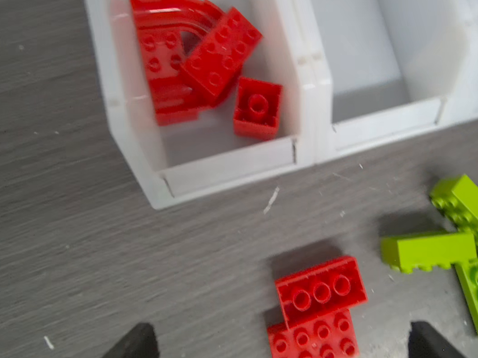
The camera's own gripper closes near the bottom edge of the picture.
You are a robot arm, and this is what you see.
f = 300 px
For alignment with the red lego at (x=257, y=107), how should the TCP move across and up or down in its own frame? left: 1.3 centimeters; up: 2.5 centimeters
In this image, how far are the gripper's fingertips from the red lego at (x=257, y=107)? 16.2 centimeters
